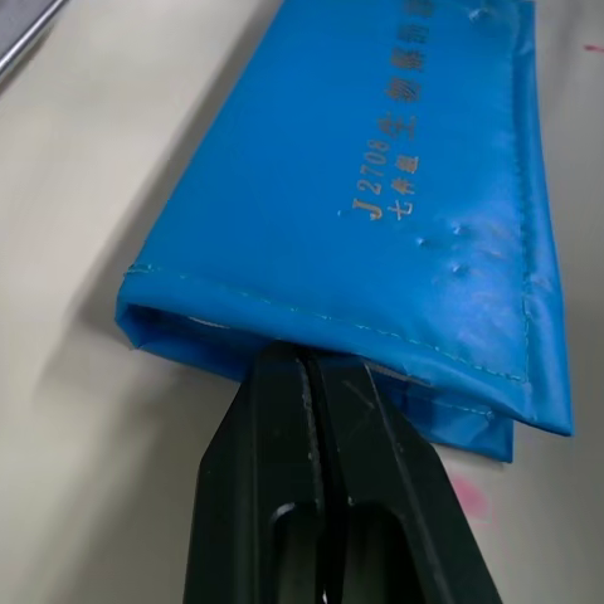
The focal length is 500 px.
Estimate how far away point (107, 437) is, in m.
0.096
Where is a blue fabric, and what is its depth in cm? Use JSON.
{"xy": [394, 106], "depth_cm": 12.9}
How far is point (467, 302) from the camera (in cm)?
9.4
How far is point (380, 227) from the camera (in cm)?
10.2
